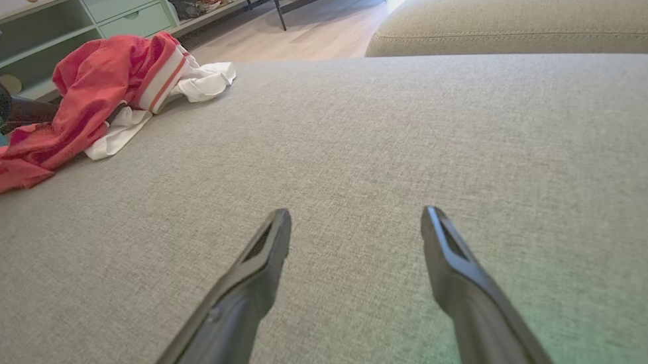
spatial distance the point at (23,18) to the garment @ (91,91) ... 1.850 meters.
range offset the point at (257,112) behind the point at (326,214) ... 0.111 meters.
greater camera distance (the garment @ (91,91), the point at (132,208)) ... The garment @ (91,91).
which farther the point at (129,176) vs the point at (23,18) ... The point at (23,18).
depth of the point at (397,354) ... 0.099 meters.
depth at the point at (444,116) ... 0.190 meters.
